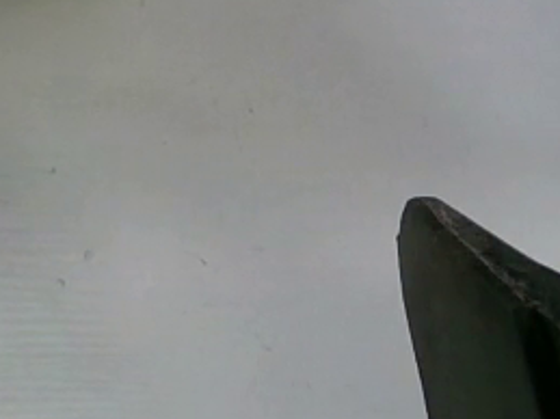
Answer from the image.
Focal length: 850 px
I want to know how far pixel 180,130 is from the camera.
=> It's about 0.468 m away.
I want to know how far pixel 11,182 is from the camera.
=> It's about 0.403 m away.
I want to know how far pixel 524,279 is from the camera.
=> It's about 0.106 m away.
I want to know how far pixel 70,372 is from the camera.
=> It's about 0.400 m away.
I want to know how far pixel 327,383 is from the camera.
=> It's about 0.486 m away.
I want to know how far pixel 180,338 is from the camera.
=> It's about 0.439 m away.
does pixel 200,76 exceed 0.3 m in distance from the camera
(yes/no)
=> Yes.
